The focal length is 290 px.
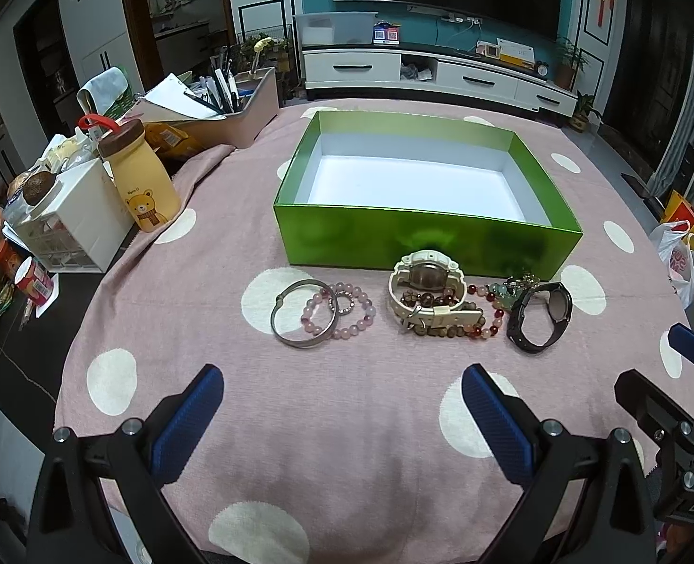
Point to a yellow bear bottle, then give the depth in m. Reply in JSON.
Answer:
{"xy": [141, 177], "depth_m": 0.262}

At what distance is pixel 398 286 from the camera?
0.255m

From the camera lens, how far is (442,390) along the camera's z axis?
0.658 ft

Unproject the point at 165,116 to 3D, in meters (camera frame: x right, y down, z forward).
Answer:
(-0.256, -0.235, 0.302)

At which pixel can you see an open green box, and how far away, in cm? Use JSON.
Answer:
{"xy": [427, 243], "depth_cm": 23.3}

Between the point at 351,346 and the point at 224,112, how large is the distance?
40.6cm

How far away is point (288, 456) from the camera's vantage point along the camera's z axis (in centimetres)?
17.4

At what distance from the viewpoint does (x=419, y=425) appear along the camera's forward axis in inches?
7.33

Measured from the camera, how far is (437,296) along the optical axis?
241mm

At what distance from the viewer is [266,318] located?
0.788 feet

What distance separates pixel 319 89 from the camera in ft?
5.226

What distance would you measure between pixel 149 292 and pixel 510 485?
376 millimetres

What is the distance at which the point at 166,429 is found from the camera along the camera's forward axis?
0.063 m

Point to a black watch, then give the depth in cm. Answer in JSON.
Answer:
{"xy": [540, 314], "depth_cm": 23.4}

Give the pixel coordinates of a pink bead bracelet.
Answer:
(346, 314)

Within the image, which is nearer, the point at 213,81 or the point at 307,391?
the point at 307,391

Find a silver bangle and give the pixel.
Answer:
(302, 314)

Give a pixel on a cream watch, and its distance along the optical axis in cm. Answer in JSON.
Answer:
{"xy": [429, 291], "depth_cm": 24.9}

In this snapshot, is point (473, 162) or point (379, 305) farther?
point (473, 162)

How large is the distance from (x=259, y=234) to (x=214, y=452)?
219 millimetres

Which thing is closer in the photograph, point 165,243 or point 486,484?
point 486,484

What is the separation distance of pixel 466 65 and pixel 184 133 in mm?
1835

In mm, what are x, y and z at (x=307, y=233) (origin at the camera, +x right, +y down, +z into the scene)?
(-33, -40, 236)
